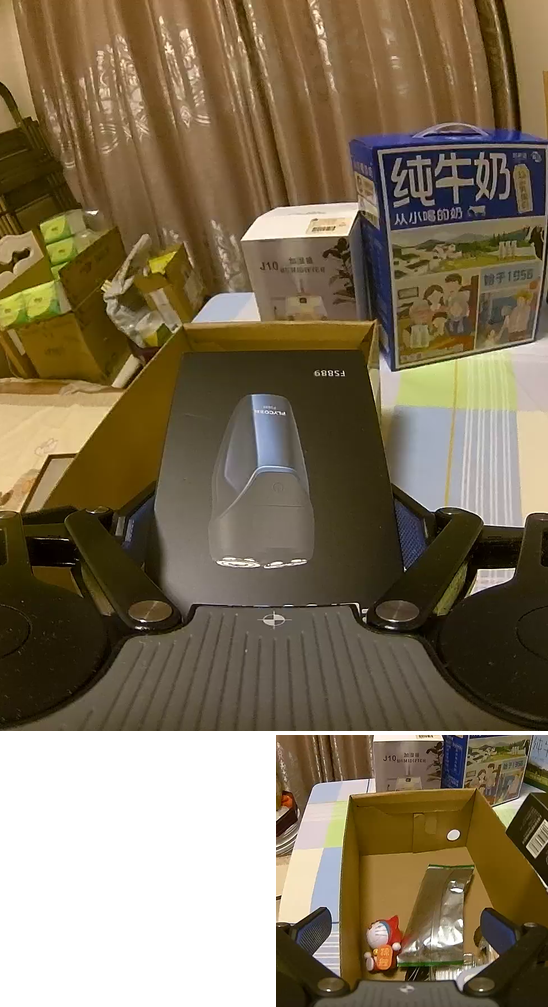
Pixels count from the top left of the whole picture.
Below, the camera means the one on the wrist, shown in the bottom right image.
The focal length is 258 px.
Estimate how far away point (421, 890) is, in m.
0.385
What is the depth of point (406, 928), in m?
0.332
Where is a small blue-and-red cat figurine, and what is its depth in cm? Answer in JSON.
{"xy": [383, 941], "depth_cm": 29.5}
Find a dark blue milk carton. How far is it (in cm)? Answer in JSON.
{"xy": [485, 740], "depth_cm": 46.2}
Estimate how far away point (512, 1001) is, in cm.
5.0
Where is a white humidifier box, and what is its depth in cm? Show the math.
Position in the image: (408, 756)
Edges: (372, 757), (443, 757)
Size in the image = 443 − 372 = 71 px
Physical size ≈ 13.4 cm
Depth = focal length × physical size / size in the image = 258 × 13.4 / 71 = 48.7 cm
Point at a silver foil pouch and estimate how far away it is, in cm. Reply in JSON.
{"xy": [437, 916], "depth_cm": 31.7}
